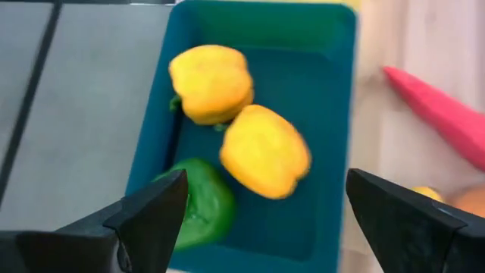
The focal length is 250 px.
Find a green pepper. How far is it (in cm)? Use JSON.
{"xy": [211, 203], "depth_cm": 19.5}
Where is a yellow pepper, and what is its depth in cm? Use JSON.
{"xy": [265, 155], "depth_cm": 20.1}
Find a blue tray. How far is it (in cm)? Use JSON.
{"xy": [293, 38], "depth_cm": 28.0}
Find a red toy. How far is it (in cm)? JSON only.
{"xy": [457, 121], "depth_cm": 22.8}
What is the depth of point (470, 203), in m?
0.216
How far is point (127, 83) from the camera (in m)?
0.319
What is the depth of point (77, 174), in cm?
30.3
